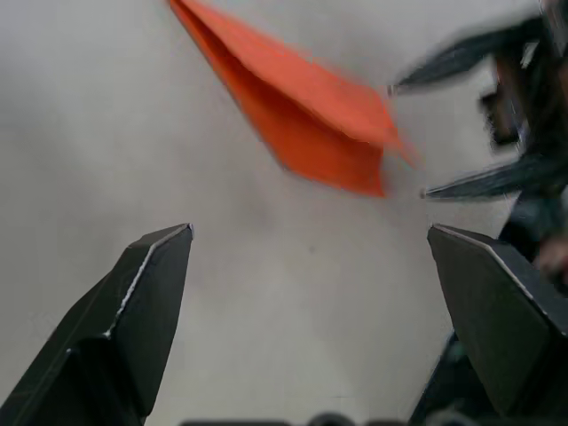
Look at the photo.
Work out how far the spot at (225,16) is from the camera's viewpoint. approx. 0.158 meters
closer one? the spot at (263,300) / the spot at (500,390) the spot at (500,390)
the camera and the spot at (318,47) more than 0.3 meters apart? no
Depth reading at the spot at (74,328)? approx. 0.059 meters
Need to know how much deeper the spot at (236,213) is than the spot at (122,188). approx. 0.024 meters
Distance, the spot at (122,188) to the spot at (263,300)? approx. 0.068 meters
